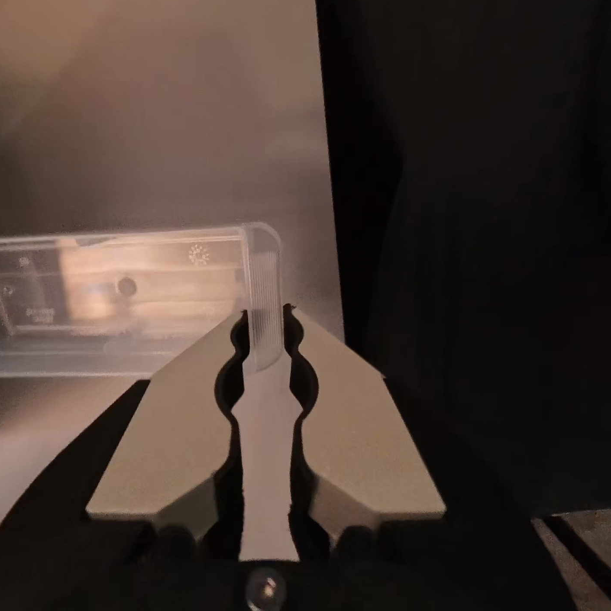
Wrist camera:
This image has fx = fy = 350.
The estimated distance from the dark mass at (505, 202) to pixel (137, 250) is 188 millimetres.
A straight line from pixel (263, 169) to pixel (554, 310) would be 170 millimetres long.
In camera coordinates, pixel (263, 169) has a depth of 193 millimetres.
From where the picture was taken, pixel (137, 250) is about 175 millimetres away.
